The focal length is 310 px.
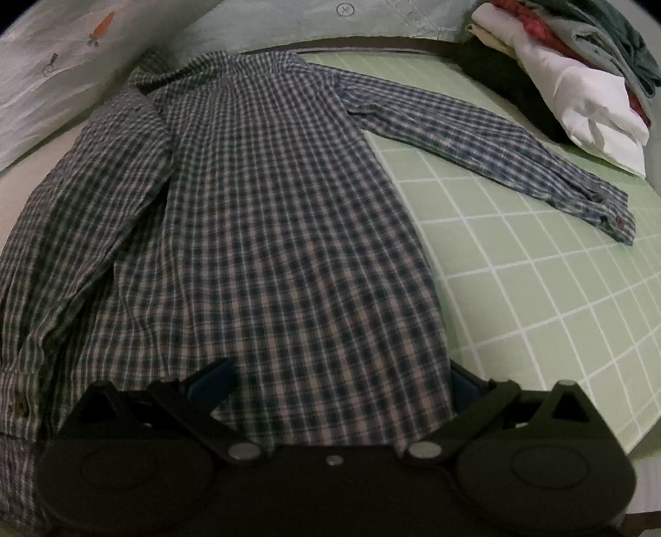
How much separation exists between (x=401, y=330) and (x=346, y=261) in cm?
5.1

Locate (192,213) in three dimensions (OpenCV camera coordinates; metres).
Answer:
(-0.098, -0.050, 0.190)

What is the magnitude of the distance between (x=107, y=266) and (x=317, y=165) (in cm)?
16.8

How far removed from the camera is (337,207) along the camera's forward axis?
192 millimetres

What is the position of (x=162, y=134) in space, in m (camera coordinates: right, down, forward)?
(-0.148, -0.130, 0.210)

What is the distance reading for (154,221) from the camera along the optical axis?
0.191 metres

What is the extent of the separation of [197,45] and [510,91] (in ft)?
1.696

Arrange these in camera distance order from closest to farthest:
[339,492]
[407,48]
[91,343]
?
[339,492] < [91,343] < [407,48]

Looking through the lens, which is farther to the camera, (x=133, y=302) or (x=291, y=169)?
(x=291, y=169)

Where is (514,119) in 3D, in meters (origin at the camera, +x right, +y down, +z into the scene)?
(0.240, -0.223, 0.316)

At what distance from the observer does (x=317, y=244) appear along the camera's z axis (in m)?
0.174

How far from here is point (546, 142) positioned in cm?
29.0

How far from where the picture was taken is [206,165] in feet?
0.722

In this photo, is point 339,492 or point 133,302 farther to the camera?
point 133,302

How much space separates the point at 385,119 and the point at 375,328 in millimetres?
210

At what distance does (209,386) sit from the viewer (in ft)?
0.327

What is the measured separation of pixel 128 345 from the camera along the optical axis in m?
0.145

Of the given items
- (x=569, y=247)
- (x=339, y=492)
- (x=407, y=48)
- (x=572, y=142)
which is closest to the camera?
(x=339, y=492)

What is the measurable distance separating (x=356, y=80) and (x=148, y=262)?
32.3 cm

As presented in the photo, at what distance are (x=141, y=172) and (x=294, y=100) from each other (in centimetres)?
17.5

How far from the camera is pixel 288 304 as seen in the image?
0.158 meters

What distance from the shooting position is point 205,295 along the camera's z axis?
0.159 meters

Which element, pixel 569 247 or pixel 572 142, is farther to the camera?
pixel 572 142
